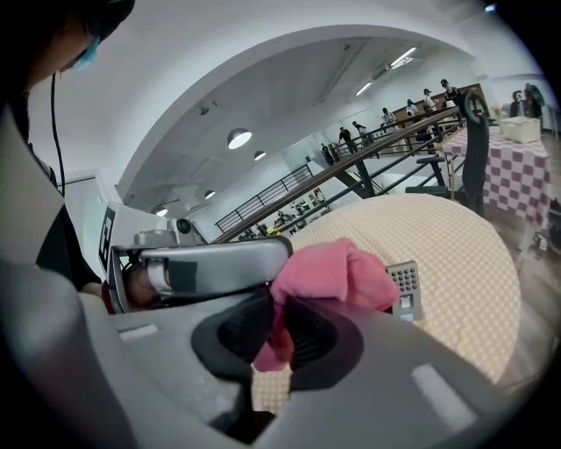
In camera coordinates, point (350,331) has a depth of 4.0 centimeters.
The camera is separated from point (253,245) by 7.6 centimeters.
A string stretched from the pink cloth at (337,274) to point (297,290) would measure 2.5 centimeters.
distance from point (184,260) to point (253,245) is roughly 4.2 centimeters
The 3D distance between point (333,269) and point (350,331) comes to 3.4 centimeters.
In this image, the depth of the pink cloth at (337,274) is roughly 6.8 centimeters.
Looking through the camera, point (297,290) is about 7.2 centimeters away.
